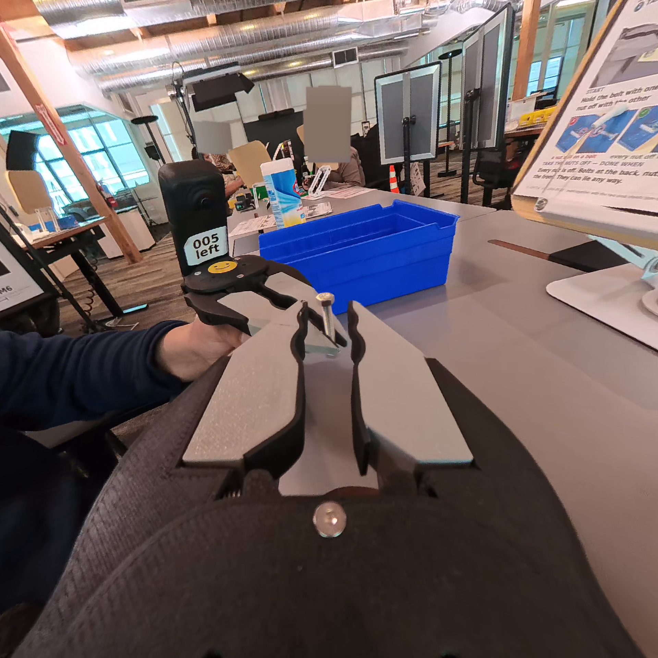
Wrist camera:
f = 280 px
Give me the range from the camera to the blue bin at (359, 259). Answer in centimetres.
37.3 centimetres
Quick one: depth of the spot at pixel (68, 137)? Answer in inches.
145.6 inches
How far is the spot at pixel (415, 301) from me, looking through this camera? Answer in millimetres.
412 millimetres
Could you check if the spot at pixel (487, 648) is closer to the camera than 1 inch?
no
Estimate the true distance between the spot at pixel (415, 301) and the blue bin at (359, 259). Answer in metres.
0.110 metres
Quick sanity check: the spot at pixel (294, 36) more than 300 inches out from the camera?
no
